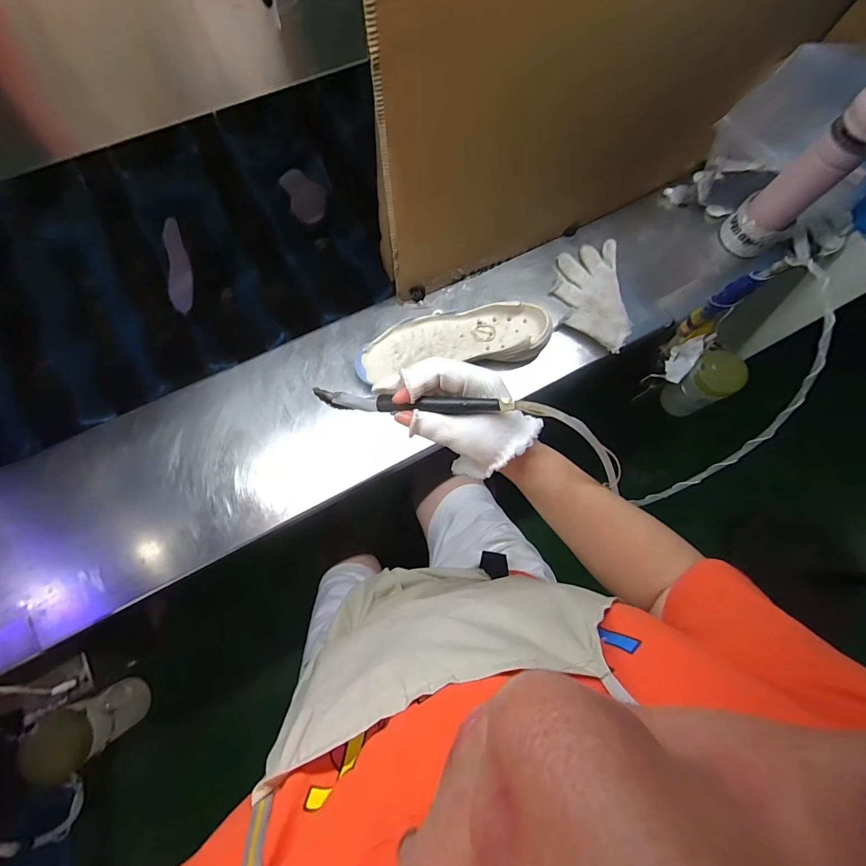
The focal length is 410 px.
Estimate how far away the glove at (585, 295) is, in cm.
63.2
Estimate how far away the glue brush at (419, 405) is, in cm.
33.3
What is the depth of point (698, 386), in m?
0.694
